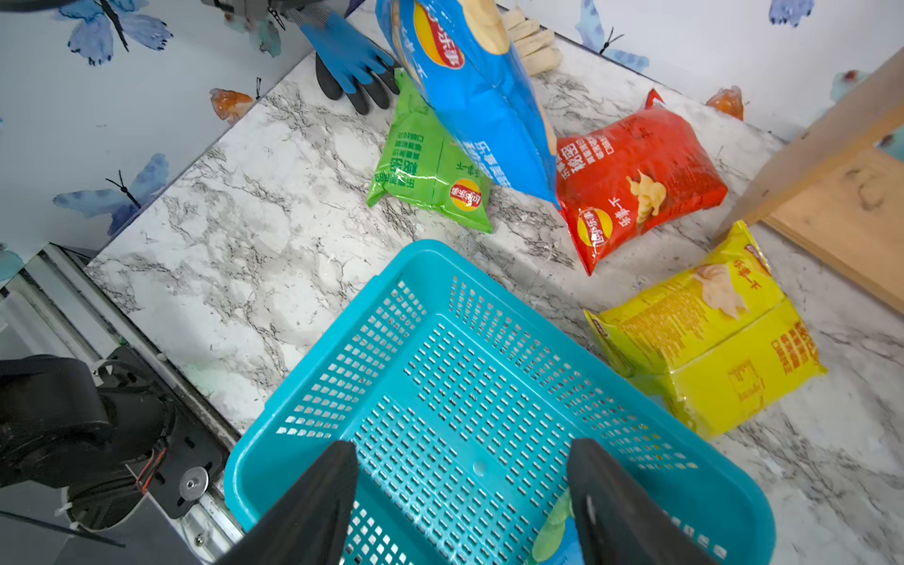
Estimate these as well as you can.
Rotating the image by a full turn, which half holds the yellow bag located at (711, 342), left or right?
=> Right.
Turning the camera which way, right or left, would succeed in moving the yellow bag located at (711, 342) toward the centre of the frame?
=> Right.
